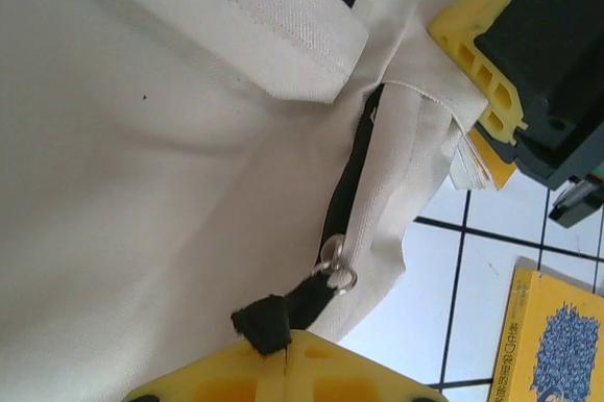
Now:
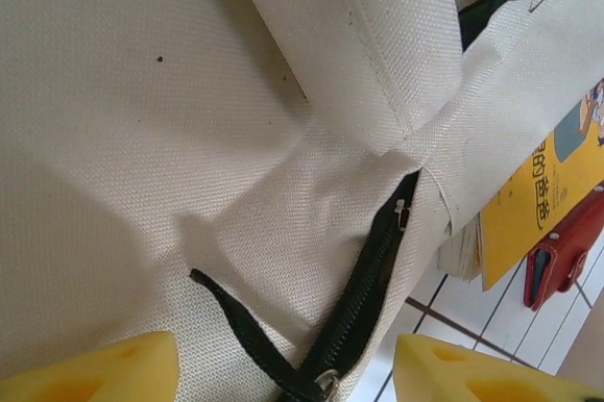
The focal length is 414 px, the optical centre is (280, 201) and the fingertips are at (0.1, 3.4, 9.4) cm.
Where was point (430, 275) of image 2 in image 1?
[451, 197]
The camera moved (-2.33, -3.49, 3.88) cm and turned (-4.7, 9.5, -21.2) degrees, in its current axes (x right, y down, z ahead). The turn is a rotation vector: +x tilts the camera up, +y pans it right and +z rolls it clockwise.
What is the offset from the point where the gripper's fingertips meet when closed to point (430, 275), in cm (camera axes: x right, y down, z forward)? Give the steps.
Match in image 1: (451, 197)
Lens distortion: small
With the camera's turn undone = (451, 197) rotated by (4.7, -9.5, 21.2) degrees = (373, 212)
Shift in y = 212 - 275 = -63 px
Pixels from centre = 212 - 201 = 11 px
Depth = (focal length · move down - pixels from centre · move ahead) / shift = (414 · (-3.49) - 11 · 3.88) / (-63) = (-1444.86 - 42.68) / (-63) = -1487.54 / (-63) = 23.6 cm
Right of the camera = (x - centre x) · depth / focal length = (430 - 280) · 23.6 / 414 = 8.6 cm
Down from the camera = (y - centre y) · depth / focal length = (275 - 201) · 23.6 / 414 = 4.2 cm
Offset = (right, down, depth) - fingertips = (8.6, 4.2, 23.6) - (0.1, 3.4, 9.4) = (8.5, 0.8, 14.2) cm
Between the fingers? no
